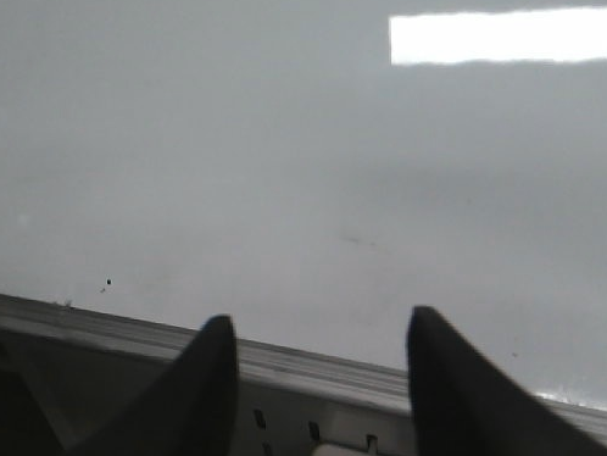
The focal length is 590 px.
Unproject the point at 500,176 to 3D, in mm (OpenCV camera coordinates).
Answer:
(94, -25, 281)

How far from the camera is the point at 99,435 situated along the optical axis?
7.6cm

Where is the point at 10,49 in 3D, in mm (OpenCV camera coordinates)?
(-180, -110, 371)

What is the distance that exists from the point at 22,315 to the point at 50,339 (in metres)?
0.023

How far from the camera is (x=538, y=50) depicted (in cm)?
28.4

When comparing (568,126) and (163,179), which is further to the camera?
(163,179)

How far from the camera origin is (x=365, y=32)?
30.9 centimetres

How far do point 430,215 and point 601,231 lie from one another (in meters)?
0.076

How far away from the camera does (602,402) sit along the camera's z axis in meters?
0.257

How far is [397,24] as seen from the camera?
30.5cm

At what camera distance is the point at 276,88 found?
0.319 m

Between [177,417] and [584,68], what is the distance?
0.268 metres

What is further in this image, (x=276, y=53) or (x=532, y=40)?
(x=276, y=53)

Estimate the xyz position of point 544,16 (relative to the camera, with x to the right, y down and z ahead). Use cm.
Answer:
(11.8, -10.4, 28.6)

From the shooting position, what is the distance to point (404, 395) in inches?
10.96

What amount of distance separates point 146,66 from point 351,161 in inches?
5.32

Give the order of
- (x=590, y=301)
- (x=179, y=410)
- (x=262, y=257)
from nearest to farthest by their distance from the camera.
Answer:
(x=179, y=410)
(x=590, y=301)
(x=262, y=257)

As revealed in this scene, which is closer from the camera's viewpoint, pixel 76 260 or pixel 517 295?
pixel 517 295

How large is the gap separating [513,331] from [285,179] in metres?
0.132

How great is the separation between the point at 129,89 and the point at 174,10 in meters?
0.053

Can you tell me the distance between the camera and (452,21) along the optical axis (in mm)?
298

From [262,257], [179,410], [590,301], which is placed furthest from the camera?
[262,257]

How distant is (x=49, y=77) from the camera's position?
360 mm
